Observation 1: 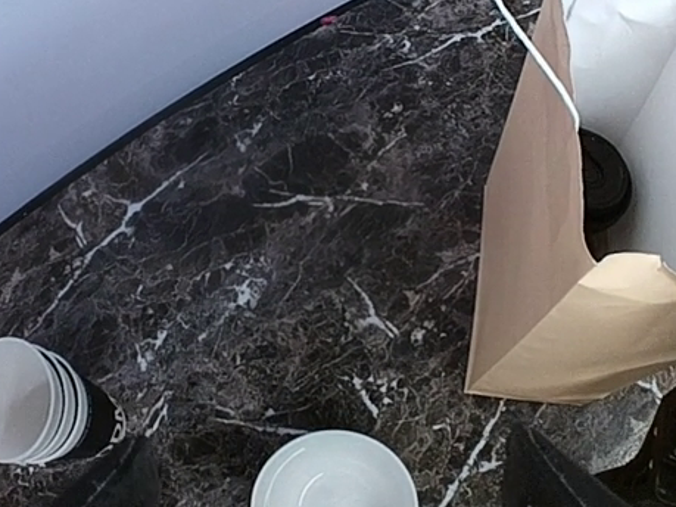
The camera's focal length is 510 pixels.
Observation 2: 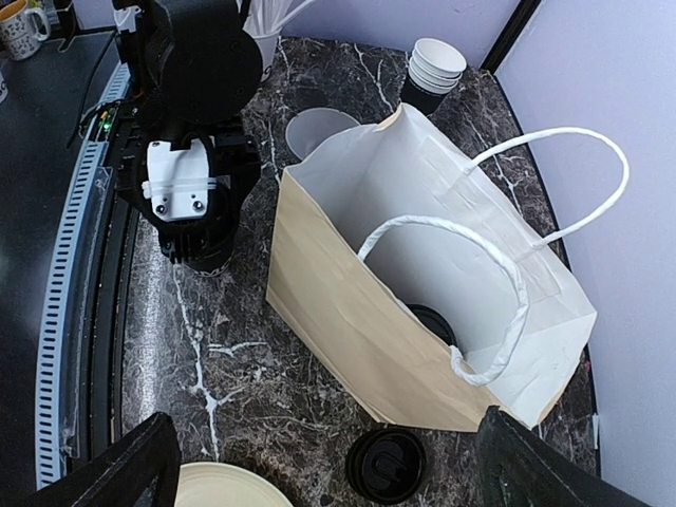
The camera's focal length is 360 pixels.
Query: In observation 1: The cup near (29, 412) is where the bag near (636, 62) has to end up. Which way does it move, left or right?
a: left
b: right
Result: a
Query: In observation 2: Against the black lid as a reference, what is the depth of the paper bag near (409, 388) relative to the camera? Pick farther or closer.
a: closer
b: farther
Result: a
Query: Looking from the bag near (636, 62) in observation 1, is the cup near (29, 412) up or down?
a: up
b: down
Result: b
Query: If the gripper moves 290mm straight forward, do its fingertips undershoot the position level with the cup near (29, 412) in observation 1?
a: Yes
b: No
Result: b
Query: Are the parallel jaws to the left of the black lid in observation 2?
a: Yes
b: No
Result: a
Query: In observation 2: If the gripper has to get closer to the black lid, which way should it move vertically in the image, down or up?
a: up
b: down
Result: b
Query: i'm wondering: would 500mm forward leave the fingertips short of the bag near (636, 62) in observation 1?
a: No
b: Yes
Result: a
